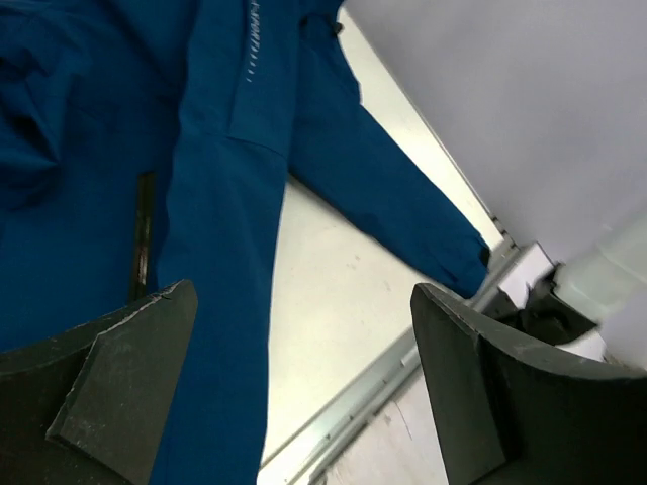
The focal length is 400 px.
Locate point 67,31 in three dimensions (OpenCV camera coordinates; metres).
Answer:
(-0.193, -0.167, 0.304)

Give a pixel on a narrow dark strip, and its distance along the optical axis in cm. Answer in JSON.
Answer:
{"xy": [145, 232], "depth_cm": 31.7}

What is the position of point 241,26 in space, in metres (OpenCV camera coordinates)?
(-0.068, -0.201, 0.360)

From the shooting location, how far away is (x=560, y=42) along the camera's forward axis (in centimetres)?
59.8

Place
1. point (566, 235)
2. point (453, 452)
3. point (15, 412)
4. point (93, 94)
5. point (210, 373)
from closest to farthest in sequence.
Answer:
1. point (15, 412)
2. point (453, 452)
3. point (210, 373)
4. point (93, 94)
5. point (566, 235)

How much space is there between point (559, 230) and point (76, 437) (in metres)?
0.782

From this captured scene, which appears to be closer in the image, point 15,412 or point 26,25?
point 15,412

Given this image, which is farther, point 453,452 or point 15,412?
point 453,452

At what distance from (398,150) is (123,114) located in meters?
0.359

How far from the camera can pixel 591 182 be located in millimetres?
636

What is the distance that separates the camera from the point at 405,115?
69.0 cm

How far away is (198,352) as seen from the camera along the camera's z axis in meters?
0.264

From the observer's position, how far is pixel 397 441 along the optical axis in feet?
1.330

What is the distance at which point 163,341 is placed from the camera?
0.121m

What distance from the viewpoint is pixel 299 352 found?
390 millimetres

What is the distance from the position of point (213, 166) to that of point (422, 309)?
218 millimetres

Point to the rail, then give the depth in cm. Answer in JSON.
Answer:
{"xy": [374, 394], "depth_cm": 41.6}

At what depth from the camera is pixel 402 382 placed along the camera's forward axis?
0.441 meters

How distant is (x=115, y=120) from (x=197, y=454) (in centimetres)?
26.8
